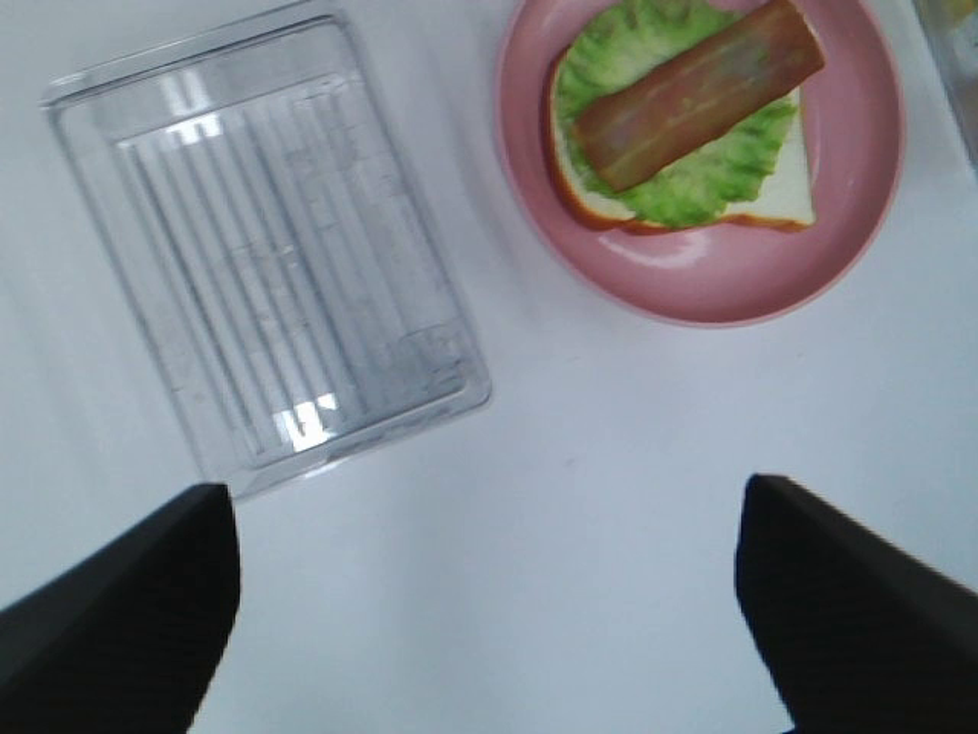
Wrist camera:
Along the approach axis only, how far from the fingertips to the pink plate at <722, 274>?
Something like 27.6cm.
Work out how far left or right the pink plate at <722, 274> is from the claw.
12.7cm right.
